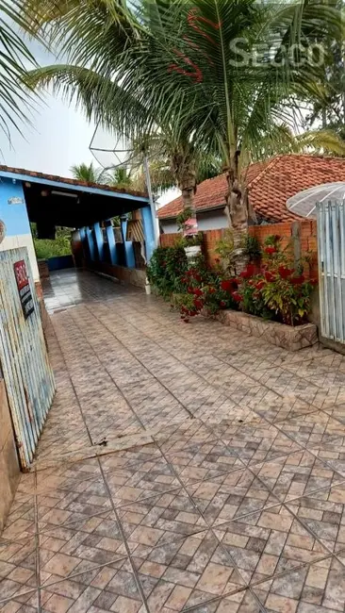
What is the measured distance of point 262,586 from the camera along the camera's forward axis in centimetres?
206

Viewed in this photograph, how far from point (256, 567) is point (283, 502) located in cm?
56

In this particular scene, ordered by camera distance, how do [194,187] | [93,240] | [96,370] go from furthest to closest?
[93,240], [194,187], [96,370]

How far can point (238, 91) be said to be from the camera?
6289 mm

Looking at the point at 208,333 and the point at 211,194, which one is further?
the point at 211,194

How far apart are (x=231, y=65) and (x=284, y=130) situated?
1564mm

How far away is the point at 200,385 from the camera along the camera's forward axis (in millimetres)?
4891

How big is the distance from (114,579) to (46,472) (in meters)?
1.43

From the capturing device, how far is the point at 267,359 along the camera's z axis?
549cm

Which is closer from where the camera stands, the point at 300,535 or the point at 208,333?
the point at 300,535

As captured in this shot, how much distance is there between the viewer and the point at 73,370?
20.3 ft

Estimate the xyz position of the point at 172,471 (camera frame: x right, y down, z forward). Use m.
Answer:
(0.00, 1.34, 3.18)

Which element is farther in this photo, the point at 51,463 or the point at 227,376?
the point at 227,376

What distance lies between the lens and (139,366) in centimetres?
593

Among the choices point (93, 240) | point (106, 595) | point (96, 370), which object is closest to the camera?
point (106, 595)

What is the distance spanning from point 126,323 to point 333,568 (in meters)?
7.23

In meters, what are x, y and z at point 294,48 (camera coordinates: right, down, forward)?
(1.71, -3.62, 5.48)

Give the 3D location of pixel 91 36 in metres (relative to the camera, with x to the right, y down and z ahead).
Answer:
(-1.22, -4.07, 5.89)

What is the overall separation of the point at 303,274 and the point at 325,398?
7.67ft

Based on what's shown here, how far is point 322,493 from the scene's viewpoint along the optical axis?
267 cm

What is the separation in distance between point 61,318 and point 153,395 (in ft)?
21.4

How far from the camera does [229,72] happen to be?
19.6 ft

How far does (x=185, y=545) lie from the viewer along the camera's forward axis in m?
2.40
